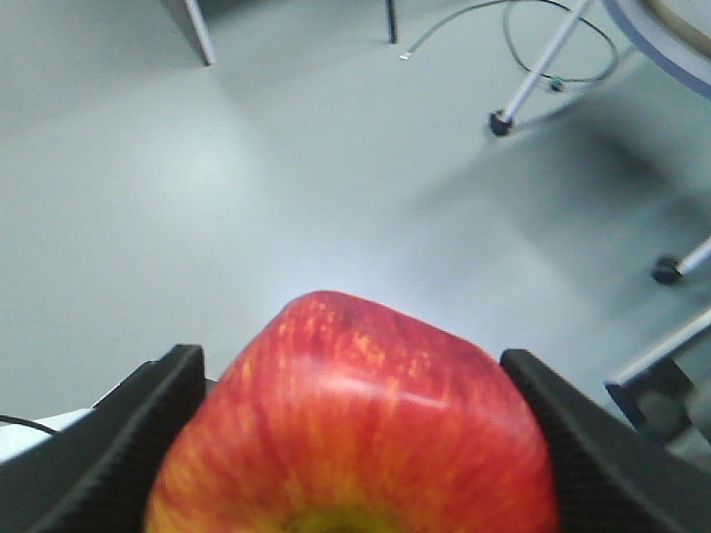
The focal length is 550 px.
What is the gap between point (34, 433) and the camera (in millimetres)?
437

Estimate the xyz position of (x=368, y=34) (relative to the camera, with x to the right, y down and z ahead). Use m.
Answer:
(0.045, -0.601, 1.557)

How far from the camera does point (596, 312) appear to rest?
117.0 cm

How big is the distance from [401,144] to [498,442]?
1.31 metres

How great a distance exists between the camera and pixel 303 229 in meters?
1.27

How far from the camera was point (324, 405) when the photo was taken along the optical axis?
0.283 ft

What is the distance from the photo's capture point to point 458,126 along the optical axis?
1.40 metres

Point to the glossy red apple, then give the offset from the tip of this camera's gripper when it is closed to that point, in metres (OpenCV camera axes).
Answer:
(356, 422), offset (0.000, -0.003, -0.035)

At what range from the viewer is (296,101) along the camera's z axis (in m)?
1.45

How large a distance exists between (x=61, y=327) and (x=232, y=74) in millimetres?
770

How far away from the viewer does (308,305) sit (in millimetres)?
113

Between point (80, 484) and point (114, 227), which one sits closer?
point (80, 484)

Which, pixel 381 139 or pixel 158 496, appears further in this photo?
pixel 381 139

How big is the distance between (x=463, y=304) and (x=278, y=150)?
0.59m

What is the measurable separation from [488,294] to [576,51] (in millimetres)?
778

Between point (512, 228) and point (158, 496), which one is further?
point (512, 228)

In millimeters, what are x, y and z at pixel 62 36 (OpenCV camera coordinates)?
(-817, -601, 1574)

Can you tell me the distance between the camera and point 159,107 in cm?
145.2
